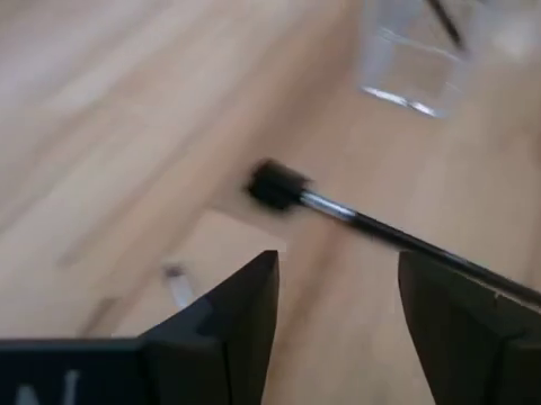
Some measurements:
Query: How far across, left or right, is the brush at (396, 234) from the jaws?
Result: 1.1 inches to the right
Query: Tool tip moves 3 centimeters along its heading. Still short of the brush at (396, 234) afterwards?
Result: yes
